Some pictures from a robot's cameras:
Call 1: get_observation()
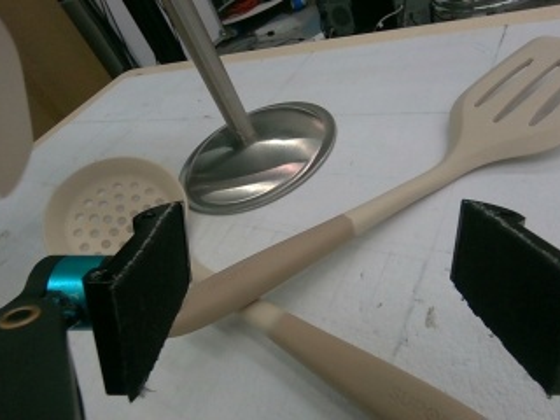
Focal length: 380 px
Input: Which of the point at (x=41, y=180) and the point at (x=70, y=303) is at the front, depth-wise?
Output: The point at (x=70, y=303)
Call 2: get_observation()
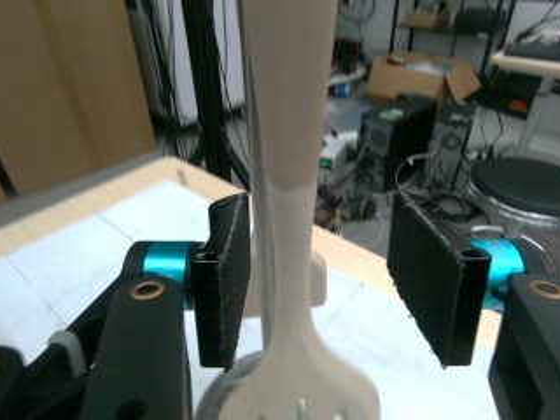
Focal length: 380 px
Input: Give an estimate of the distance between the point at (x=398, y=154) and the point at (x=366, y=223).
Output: 0.34 m
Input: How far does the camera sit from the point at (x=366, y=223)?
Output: 1.61 m
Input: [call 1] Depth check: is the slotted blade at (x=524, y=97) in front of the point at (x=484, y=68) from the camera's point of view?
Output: Yes
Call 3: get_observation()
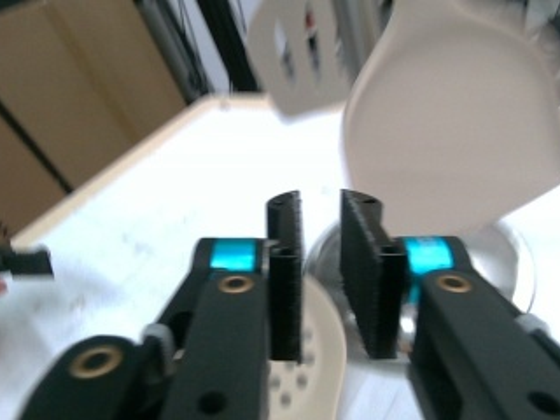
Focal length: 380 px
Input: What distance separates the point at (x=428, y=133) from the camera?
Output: 0.18 m
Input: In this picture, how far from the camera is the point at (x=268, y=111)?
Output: 0.54 m
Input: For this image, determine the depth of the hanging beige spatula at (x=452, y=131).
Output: 0.18 m
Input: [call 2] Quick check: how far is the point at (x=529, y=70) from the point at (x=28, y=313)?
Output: 1.46 m
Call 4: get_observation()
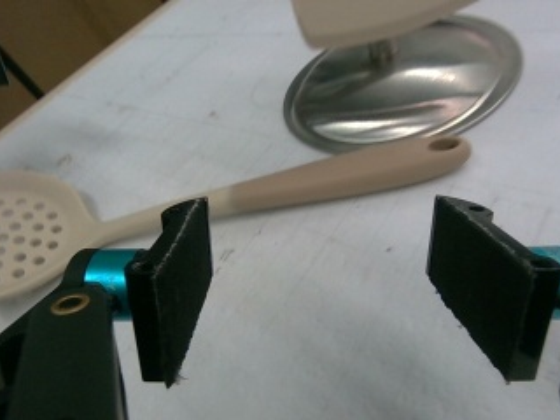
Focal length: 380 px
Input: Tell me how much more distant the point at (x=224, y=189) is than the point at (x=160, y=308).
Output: 0.14 m
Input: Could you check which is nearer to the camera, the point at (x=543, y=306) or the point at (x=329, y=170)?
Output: The point at (x=543, y=306)
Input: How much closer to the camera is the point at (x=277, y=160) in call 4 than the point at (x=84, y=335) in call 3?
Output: 0.08 m
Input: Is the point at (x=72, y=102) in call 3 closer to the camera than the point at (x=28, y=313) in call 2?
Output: No
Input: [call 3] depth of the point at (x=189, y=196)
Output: 0.43 m
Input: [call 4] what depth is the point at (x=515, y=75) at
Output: 0.21 m
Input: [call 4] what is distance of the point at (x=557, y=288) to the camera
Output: 0.06 m
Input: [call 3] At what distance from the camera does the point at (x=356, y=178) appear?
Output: 0.20 m
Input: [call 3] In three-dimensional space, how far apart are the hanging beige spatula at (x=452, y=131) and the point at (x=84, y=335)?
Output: 0.32 m
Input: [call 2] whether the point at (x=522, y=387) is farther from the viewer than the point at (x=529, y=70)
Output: No
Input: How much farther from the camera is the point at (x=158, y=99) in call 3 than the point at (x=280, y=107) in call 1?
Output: 1.62 m
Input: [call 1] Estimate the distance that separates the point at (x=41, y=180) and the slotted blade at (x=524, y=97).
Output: 0.51 m
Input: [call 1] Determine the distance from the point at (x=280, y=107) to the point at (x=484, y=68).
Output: 0.17 m
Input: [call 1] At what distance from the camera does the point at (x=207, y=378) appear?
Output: 0.20 m
